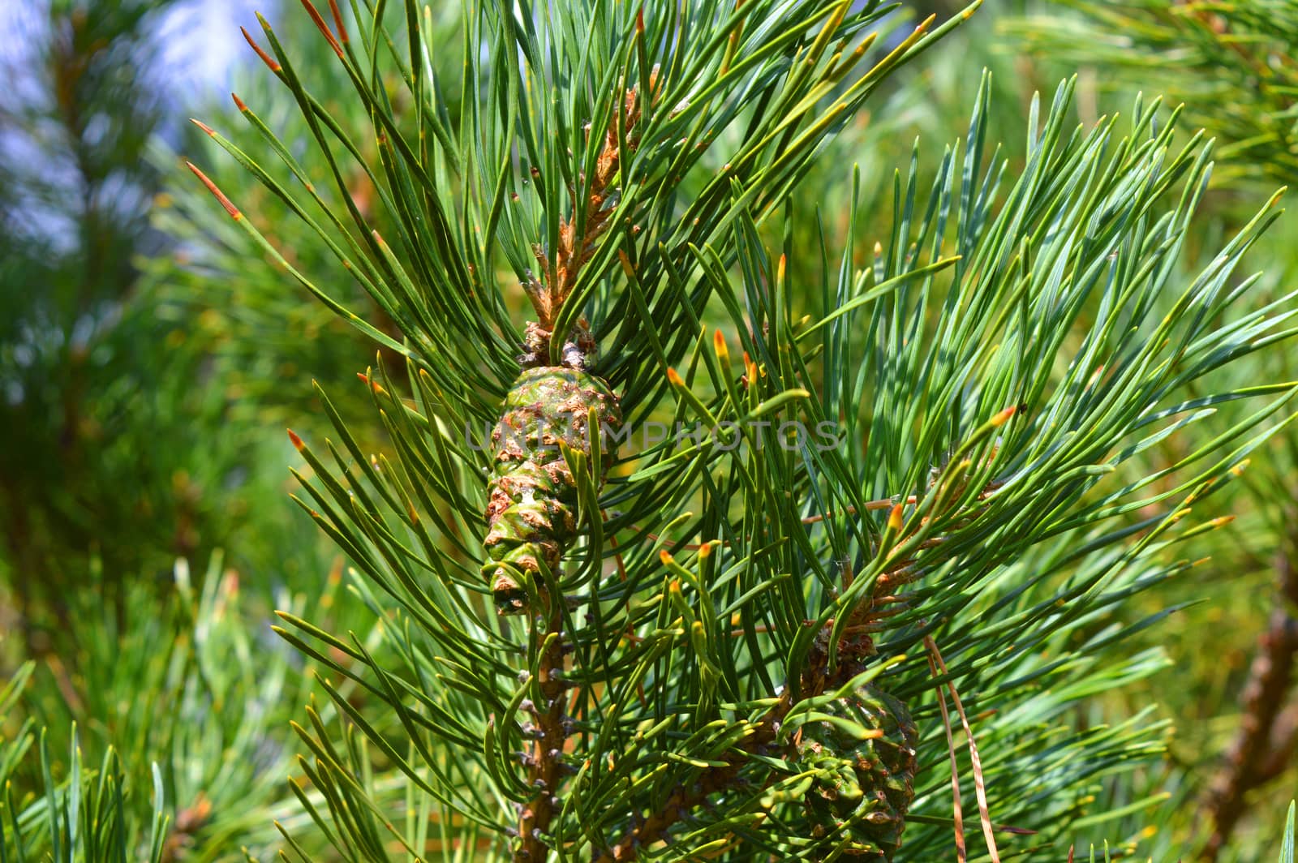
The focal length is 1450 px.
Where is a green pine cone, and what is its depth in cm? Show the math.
Position in the image: (540, 473)
Endpoints: (499, 613), (569, 369)
Apparent size = √((569 - 499)² + (613 - 369)²) = 254 px
Actual size ≈ 4.6 cm
Depth = focal length · actual size / apparent size = 1450 · 4.6 / 254 = 26.3 cm
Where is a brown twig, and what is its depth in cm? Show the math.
Position in the image: (590, 230)
Endpoints: (525, 365), (655, 69)
Apparent size = √((655 - 525)² + (365 - 69)²) = 323 px
Actual size ≈ 6.2 cm
Depth = focal length · actual size / apparent size = 1450 · 6.2 / 323 = 27.8 cm
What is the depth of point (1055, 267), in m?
0.267
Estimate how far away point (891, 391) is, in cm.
27.6
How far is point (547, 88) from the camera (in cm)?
27.6
